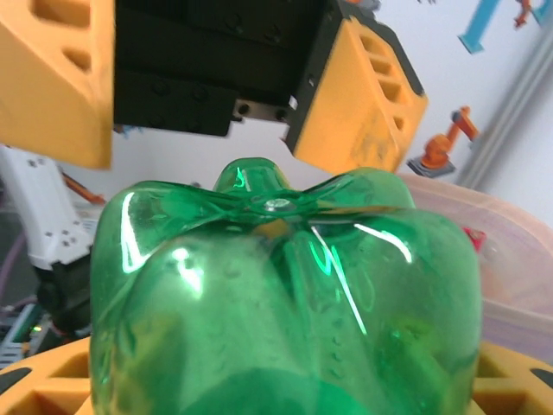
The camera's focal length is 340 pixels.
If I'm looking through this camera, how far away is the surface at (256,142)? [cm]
72.8 centimetres

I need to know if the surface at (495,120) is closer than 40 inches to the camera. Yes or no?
yes

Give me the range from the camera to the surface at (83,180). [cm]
73.9 centimetres

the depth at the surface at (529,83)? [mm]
681 millimetres

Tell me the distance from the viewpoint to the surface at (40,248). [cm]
41.3 centimetres

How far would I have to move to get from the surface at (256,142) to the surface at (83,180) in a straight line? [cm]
38.7 centimetres

